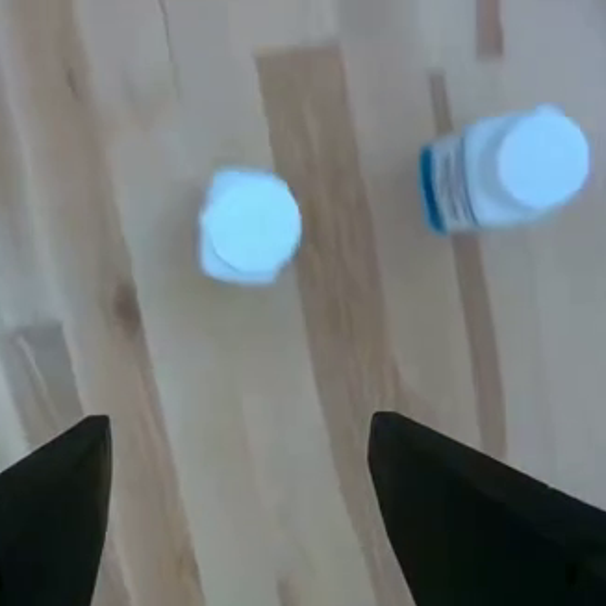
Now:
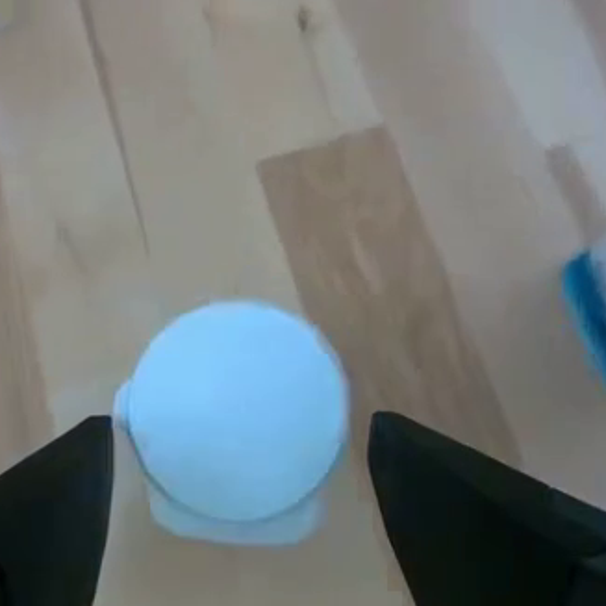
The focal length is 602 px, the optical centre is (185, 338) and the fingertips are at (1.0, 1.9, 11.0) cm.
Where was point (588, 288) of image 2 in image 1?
[427, 168]
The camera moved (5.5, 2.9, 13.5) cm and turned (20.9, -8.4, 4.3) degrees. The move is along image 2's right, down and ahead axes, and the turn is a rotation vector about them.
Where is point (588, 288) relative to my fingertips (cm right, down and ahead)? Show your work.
Same point in image 1: (427, 168)
Lens distortion: small
Corrected for the turn = (427, 168) rotated by (-20.9, 8.4, -4.3) degrees = (519, 367)
Disparity in y = 367 − 288 = 79 px
Pixels from centre = 367 − 338 = 29 px
Depth = (focal length × move down − pixels from centre × move ahead) ÷ disparity = (602 × 2.9 − 29 × 13.5) ÷ 79 = (1745.8 − 391.5) ÷ 79 = 1354.3 ÷ 79 = 17.1 cm
Right of the camera = (x − centre x) × depth ÷ focal length = (588 − 185) × 17.1 ÷ 602 = 11.4 cm
Down from the camera = (y − centre y) × depth ÷ focal length = (288 − 338) × 17.1 ÷ 602 = -1.4 cm
Offset = (right, down, depth) − fingertips = (11.4, -1.4, 17.1) − (1.0, 1.9, 11.0) = (10.4, -3.3, 6.1) cm
Would the fingertips close on that exact spot? no
